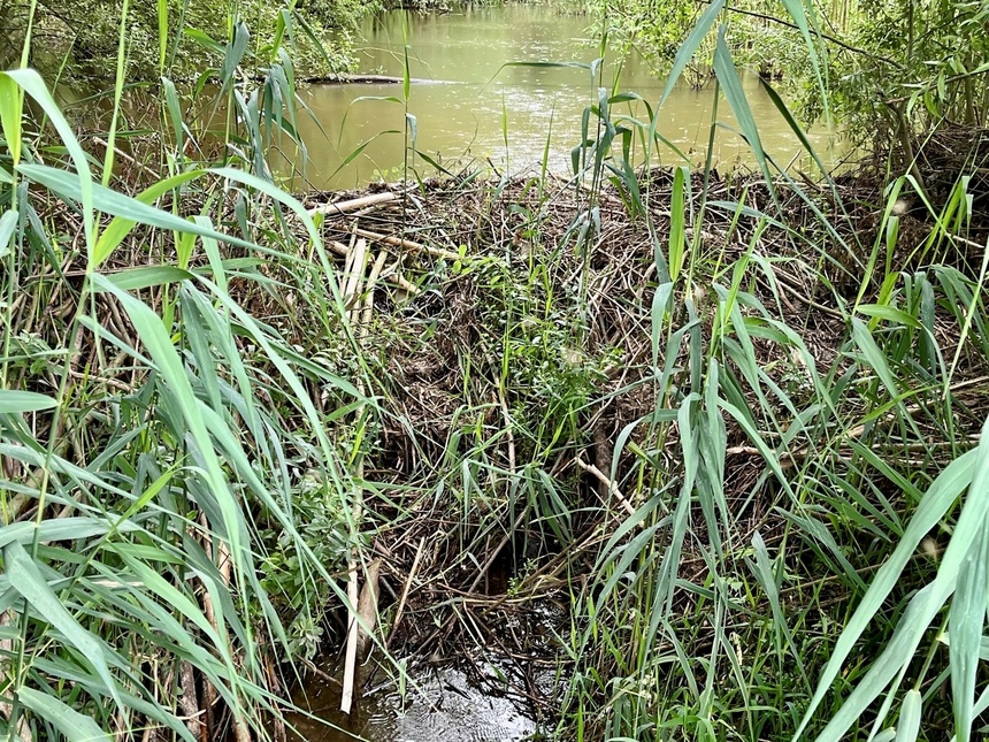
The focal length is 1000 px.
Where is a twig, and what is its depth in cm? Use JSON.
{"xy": [406, 590], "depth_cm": 264.7}
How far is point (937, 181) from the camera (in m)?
3.31
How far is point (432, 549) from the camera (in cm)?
278.1
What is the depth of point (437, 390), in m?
3.12
